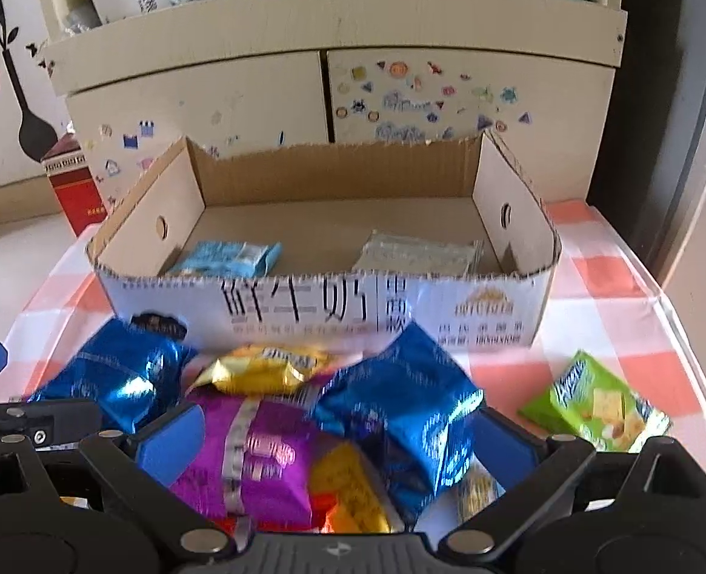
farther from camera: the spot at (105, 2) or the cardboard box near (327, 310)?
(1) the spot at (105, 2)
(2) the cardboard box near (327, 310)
(1)
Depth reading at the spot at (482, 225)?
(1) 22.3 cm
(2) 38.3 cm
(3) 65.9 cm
(2)
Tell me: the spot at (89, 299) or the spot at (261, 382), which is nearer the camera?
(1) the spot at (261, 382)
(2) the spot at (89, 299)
(1)
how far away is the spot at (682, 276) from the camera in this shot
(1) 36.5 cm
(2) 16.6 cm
(1)
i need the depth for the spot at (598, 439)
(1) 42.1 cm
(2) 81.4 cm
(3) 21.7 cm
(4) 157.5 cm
(3)
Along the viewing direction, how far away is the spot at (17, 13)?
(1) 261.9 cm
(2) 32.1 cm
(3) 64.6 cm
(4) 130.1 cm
(3)
